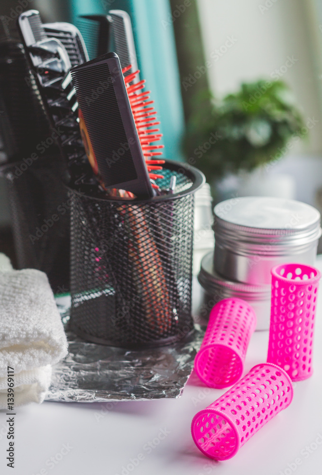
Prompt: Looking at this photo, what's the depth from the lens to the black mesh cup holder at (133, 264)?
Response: 43.5 cm

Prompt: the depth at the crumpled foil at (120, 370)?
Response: 42.6 cm

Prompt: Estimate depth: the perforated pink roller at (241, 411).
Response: 36.2 cm

